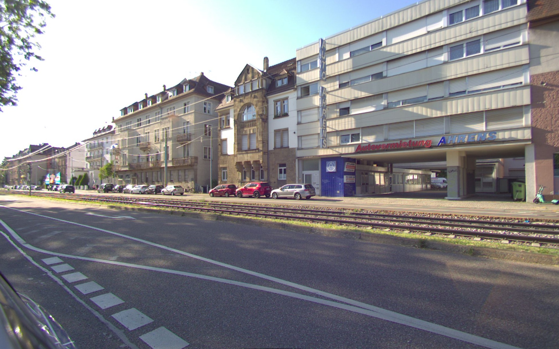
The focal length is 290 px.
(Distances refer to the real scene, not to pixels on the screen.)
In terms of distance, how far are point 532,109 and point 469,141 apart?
4.00 metres

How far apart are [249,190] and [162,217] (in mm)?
19662

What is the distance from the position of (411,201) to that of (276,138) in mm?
17257

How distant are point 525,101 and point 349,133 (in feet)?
42.8

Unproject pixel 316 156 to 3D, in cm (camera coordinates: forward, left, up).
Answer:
(3056, -439, 179)

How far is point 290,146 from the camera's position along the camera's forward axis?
32.9 m

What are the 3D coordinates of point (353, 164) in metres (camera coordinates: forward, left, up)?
(30.07, -8.14, 0.89)

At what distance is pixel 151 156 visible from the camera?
5467 cm

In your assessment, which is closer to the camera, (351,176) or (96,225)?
(96,225)

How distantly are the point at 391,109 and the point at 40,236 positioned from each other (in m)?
25.2

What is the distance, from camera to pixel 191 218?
1093cm

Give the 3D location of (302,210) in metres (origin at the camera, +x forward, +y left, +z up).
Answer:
(16.38, -1.52, -2.05)

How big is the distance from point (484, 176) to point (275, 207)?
31.9 metres

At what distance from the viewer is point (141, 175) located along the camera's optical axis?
57.8 meters

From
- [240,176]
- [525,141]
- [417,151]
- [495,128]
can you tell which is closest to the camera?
[525,141]

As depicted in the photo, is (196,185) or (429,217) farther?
(196,185)

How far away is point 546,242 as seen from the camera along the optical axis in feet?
24.5

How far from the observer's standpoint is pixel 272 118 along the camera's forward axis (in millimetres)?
34740

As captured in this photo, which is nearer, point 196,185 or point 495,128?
point 495,128

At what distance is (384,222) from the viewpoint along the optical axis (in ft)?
35.9

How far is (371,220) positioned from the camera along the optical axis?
39.5 ft

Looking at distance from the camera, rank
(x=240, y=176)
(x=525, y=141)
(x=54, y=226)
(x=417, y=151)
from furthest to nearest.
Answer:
(x=240, y=176)
(x=417, y=151)
(x=525, y=141)
(x=54, y=226)

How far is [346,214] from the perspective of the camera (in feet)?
46.3
